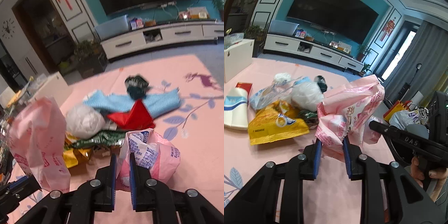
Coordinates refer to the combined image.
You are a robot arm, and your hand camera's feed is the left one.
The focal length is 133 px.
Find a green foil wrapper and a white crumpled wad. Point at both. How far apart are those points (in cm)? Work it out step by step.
Green foil wrapper: at (104, 140), depth ≈ 22.8 cm
White crumpled wad: at (84, 120), depth ≈ 21.9 cm
Offset in the image plane ≈ 4.6 cm
Depth offset = 22.8 - 21.9 = 0.9 cm
Distance = sqrt(offset in the image plane^2 + depth offset^2) = sqrt(4.6^2 + 0.9^2) = 4.7 cm
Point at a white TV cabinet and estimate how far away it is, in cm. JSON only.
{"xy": [168, 35], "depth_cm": 140.7}
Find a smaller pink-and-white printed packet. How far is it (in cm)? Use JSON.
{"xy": [147, 151], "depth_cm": 11.7}
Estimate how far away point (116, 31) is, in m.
1.536
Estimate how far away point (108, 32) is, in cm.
156.3
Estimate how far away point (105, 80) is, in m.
0.514
